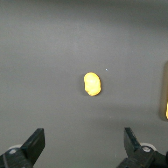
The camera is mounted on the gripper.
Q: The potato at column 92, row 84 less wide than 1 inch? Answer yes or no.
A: No.
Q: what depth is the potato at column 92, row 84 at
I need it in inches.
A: 21.1 inches.
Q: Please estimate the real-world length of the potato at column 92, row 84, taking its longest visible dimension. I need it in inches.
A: 3.7 inches.
